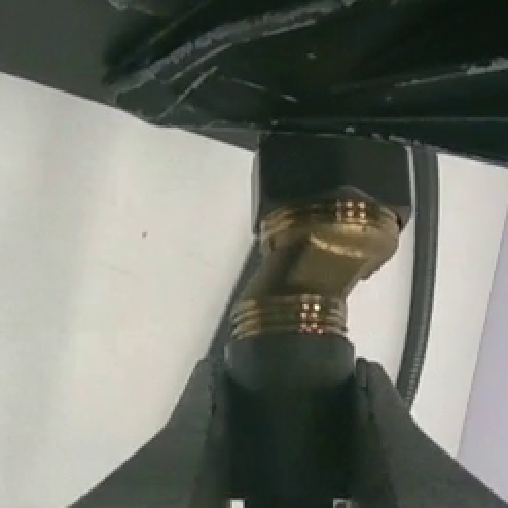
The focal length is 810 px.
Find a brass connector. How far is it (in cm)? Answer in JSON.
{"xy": [328, 245], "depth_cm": 13.1}
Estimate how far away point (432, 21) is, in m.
0.115
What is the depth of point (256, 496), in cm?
11.9
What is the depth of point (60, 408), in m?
0.281
